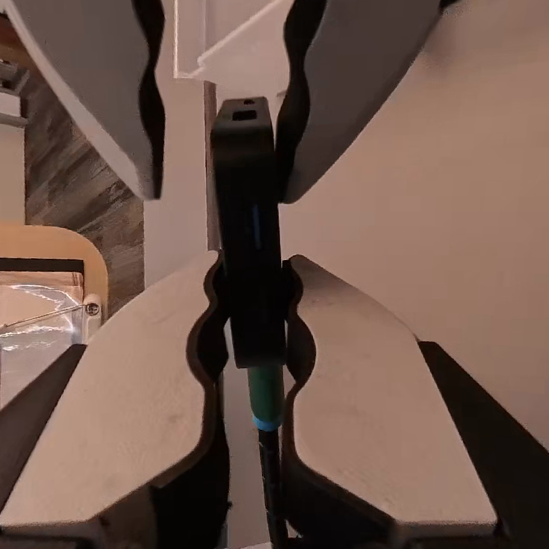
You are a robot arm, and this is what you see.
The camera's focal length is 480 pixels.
depth from camera for the surface at (432, 182)
A rough figure will do. Answer: About 34 cm.
How far from the surface at (429, 87) is the surface at (391, 380)? A rough figure will do. Answer: Roughly 31 cm in a straight line.
which is deeper the surface at (259, 356) or the surface at (391, 380) Answer: the surface at (259, 356)
Compute the depth of the surface at (429, 87) in camera coordinates. A rough figure will do. Answer: Roughly 34 cm.
I need to know: is the surface at (272, 20) nearer the camera than the surface at (123, 367) is? (Y/N) Answer: N
